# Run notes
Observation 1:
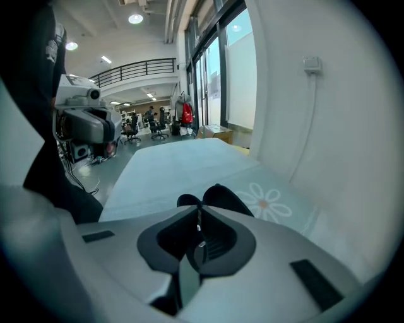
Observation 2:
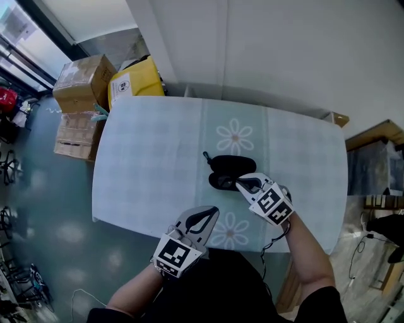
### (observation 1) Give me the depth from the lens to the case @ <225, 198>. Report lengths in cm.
19.5 centimeters

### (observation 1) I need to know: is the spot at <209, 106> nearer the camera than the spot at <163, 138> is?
yep

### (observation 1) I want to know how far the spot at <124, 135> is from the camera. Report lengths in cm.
330.1 centimeters

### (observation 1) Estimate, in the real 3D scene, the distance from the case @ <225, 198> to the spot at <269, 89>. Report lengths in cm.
65.1 centimeters

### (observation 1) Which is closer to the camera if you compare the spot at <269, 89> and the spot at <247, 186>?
the spot at <247, 186>

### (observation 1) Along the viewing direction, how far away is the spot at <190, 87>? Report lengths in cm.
289.0 centimeters

